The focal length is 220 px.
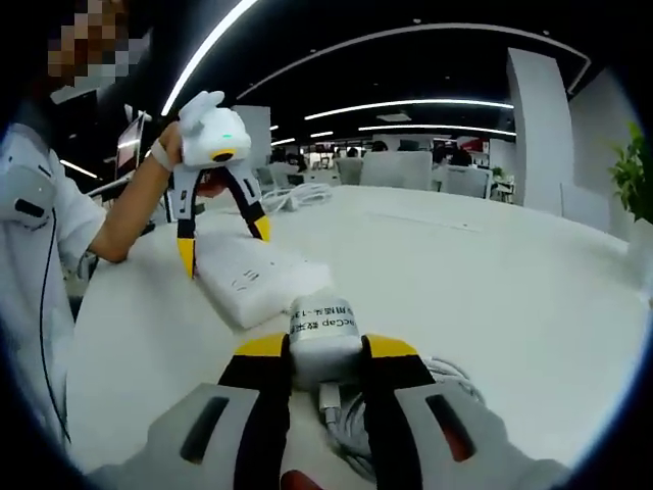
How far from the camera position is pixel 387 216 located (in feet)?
1.432

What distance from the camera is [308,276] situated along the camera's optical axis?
0.578ft

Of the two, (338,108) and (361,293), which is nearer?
(361,293)

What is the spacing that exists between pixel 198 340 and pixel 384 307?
0.471 ft

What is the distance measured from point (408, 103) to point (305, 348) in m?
5.338

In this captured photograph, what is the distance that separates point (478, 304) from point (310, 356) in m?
0.150

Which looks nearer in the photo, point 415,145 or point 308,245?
point 308,245

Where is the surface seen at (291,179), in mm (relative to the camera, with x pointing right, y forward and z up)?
(-550, 3292, 1021)

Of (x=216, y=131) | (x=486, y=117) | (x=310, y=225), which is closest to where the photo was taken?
(x=216, y=131)

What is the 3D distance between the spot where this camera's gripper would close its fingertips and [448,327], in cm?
7.7

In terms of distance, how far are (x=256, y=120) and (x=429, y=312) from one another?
16.885 ft

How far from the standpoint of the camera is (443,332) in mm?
125

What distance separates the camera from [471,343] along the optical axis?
0.358 feet

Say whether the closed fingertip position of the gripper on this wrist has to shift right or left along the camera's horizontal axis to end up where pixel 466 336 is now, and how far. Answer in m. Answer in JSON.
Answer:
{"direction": "right", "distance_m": 0.086}

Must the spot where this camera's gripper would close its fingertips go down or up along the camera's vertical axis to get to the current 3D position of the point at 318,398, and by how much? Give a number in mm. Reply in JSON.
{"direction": "down", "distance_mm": 21}

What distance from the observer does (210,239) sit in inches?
10.09

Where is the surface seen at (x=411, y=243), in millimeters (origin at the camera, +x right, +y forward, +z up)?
(122, 290, 0)

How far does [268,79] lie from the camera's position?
308.9cm

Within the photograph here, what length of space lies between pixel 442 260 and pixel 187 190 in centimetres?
30.5

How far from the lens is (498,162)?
3.494m

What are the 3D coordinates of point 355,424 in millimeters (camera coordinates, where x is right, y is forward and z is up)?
(13, 72, -82)

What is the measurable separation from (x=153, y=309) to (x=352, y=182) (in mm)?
2189

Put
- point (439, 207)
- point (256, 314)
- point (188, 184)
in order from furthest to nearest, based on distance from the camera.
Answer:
point (439, 207) > point (188, 184) > point (256, 314)

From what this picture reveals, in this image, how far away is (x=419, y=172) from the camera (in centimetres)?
104.4

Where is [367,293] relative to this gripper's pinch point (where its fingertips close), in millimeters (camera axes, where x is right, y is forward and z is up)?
(25, 53, 12)

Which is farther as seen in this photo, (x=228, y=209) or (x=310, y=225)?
(x=228, y=209)

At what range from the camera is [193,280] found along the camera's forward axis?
0.211m
